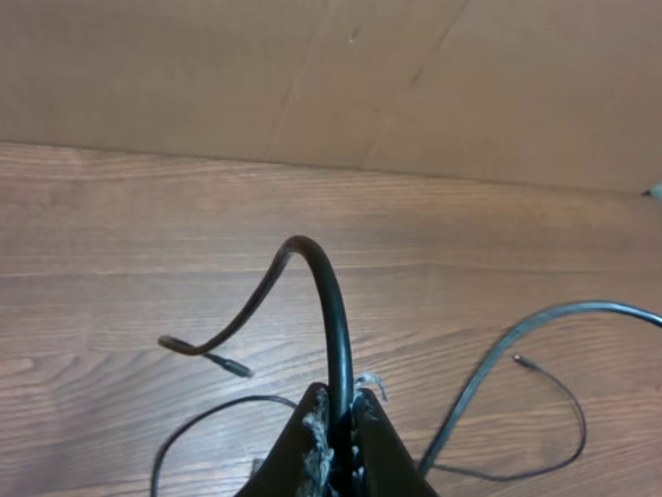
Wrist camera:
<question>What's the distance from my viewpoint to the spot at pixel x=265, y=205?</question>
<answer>61.2 cm from the camera.</answer>
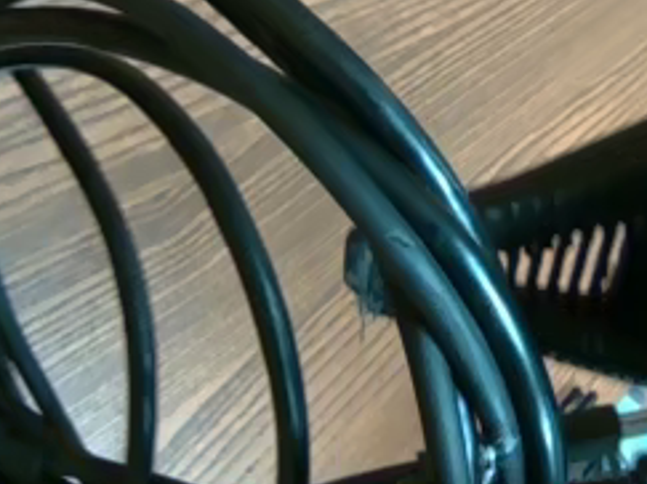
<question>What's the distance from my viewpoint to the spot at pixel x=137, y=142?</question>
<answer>36.9 cm from the camera.</answer>
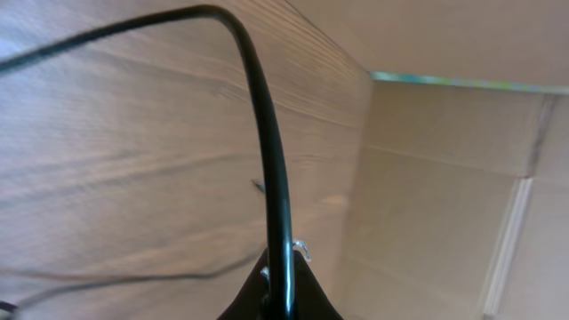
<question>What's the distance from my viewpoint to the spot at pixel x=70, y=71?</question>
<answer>24.7 cm from the camera.</answer>
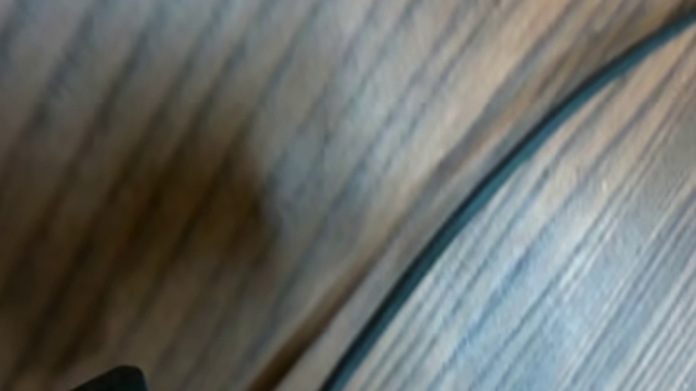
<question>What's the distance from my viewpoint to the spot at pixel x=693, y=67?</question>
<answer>13.4 cm from the camera.</answer>
